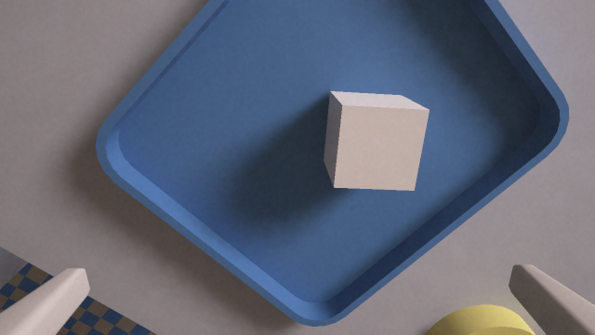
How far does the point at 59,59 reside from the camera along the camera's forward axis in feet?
0.724

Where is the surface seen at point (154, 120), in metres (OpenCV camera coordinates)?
(-0.089, -0.029, 0.233)

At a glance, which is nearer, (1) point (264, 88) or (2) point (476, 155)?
(1) point (264, 88)

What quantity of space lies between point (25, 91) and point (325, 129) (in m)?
0.185

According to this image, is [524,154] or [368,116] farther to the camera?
[524,154]

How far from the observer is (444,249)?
28.3 centimetres

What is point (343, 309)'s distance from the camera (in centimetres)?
27.0

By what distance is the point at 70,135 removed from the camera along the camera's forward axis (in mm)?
237

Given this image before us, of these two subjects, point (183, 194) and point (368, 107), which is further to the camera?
point (183, 194)

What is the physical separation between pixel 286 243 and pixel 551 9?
0.741 ft

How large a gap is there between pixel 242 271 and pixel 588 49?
10.49 inches

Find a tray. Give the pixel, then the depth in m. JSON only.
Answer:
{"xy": [266, 136], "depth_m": 0.241}

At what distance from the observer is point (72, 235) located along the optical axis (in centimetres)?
26.1

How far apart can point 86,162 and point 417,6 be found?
0.751ft

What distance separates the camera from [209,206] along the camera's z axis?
0.256 m

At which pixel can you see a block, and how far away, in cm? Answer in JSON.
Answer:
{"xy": [374, 140], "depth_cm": 19.8}

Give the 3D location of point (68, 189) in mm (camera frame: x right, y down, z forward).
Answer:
(-153, 15, 249)

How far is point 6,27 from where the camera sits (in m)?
0.213

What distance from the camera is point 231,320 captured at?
295 millimetres
